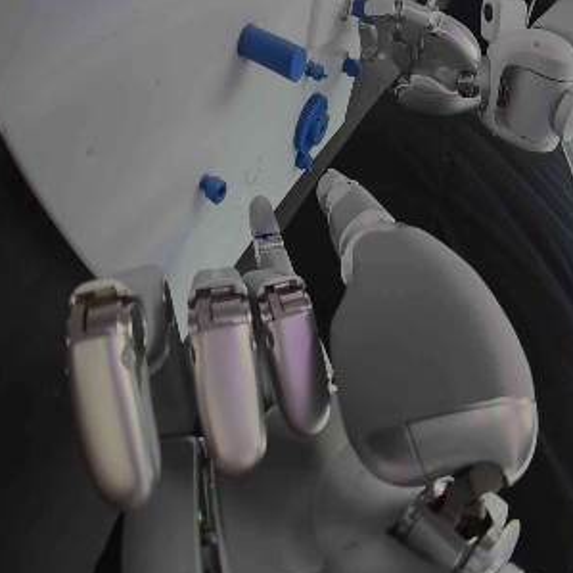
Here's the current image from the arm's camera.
measured distance pixel <342, 60> to the small blue peg @ <213, 186> ... 0.244 meters
farther from lens, the small blue peg @ <213, 186> or pixel <353, 85> ... pixel <353, 85>
greater camera distance (pixel <506, 204>, pixel <227, 230>) ... pixel <506, 204>
lens-to-pixel <342, 60> distance ... 0.271 meters
pixel <491, 186> to pixel <353, 85> dist ... 1.058 meters
